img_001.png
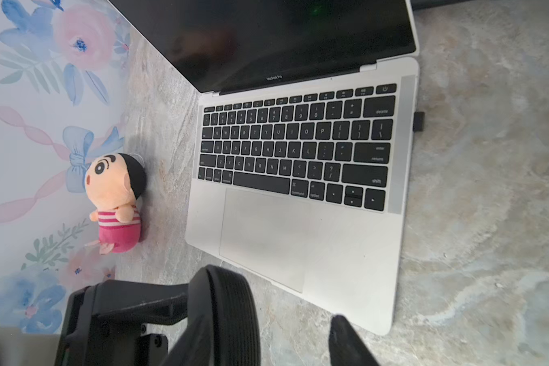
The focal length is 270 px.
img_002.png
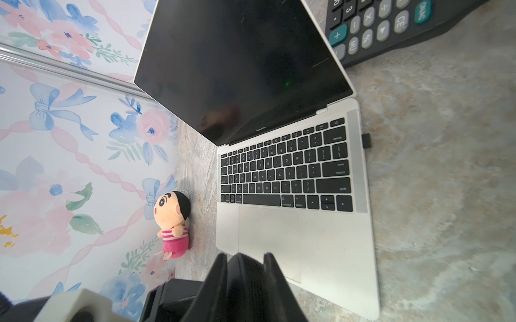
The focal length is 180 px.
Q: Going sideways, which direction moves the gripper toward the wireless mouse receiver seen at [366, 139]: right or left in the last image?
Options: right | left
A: right
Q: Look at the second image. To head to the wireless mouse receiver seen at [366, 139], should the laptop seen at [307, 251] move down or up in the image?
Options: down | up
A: up
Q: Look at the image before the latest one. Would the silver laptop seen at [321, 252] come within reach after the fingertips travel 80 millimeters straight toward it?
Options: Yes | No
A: No
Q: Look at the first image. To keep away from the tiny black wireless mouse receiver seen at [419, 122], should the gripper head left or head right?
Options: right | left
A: left
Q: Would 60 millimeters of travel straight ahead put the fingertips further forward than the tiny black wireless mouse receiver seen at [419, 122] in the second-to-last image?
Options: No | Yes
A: No
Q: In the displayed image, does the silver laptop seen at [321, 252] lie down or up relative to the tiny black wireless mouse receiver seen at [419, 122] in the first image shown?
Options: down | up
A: down
